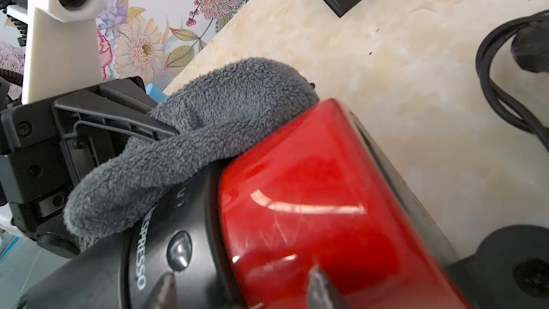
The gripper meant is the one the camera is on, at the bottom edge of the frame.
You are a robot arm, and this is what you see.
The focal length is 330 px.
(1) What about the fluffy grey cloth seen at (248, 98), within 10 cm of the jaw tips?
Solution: yes
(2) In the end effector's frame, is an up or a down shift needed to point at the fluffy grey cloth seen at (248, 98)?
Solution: up
